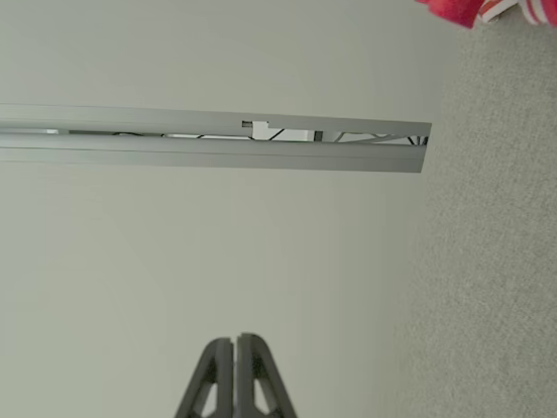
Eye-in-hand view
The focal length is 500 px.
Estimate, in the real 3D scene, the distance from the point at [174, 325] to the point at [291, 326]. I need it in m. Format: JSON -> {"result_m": 0.193}
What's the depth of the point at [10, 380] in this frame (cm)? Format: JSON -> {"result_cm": 80.9}
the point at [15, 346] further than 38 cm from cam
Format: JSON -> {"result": true}
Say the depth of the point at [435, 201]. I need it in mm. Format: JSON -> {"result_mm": 376}
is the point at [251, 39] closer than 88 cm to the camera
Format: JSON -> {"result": true}
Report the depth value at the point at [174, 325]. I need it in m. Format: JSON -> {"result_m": 0.794}
